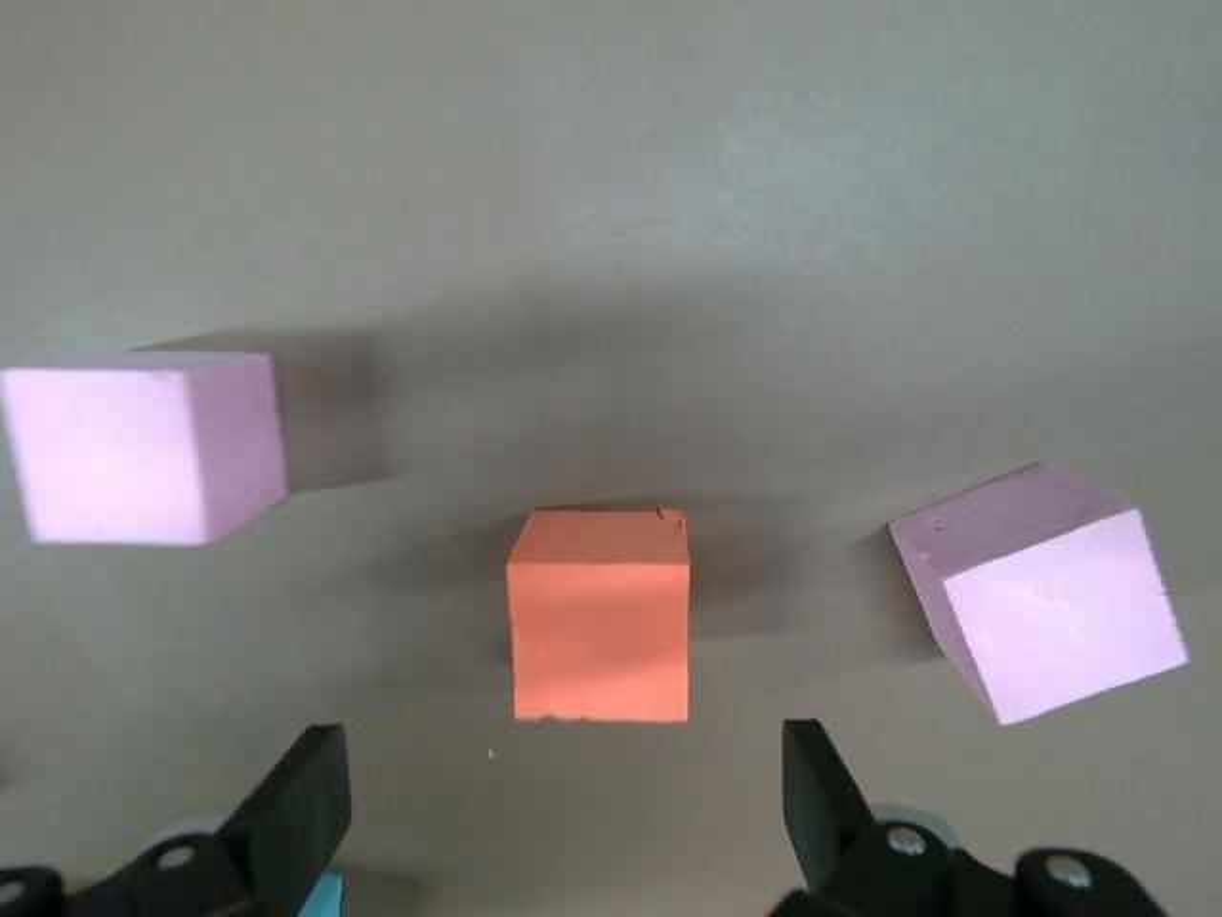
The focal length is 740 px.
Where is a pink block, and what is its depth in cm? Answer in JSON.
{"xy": [142, 447], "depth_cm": 24.3}
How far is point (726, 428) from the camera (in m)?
0.29
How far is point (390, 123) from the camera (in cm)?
26.7
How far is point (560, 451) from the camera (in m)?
0.29
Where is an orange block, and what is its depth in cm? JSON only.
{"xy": [596, 577], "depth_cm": 24.7}
